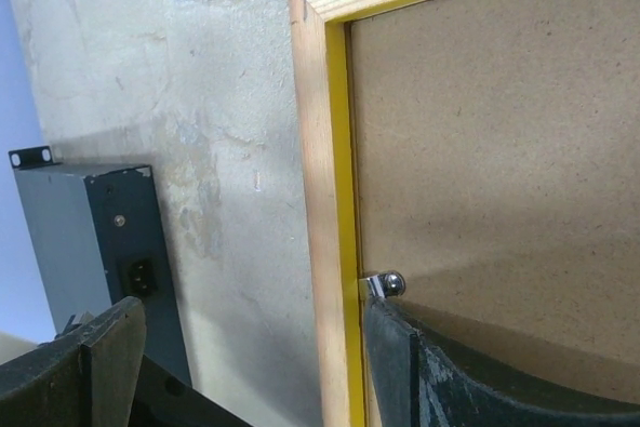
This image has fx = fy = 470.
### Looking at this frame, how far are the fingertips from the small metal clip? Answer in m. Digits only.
0.040

